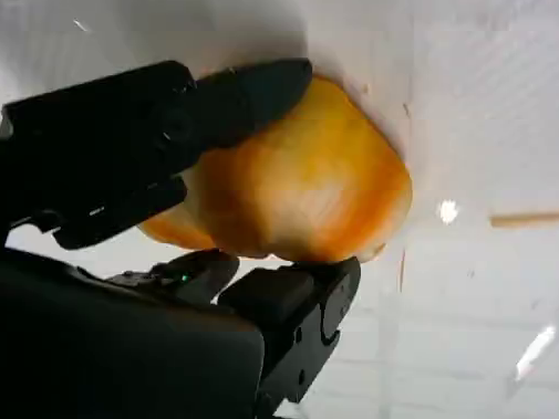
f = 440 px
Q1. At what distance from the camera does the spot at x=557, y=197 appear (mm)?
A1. ~160 mm

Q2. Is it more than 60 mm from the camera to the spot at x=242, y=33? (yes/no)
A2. yes

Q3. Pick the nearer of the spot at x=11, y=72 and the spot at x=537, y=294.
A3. the spot at x=11, y=72

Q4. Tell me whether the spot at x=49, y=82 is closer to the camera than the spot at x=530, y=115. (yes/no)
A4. no

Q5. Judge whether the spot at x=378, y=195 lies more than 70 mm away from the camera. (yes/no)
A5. yes

